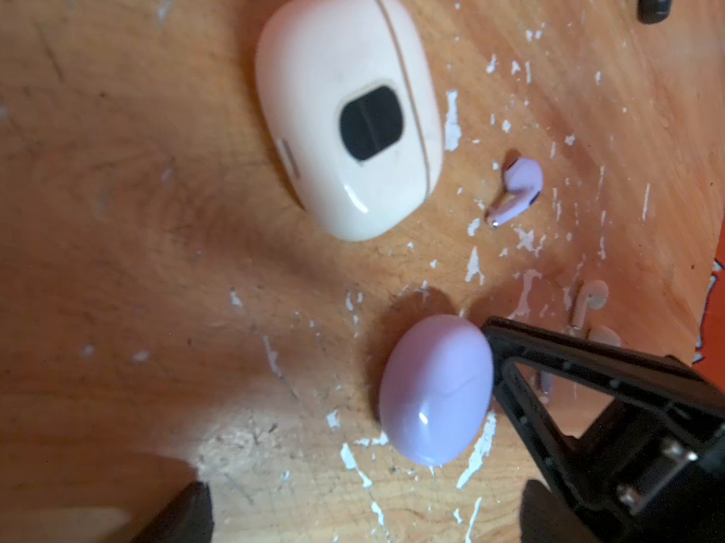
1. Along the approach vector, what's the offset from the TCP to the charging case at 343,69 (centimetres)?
3.2
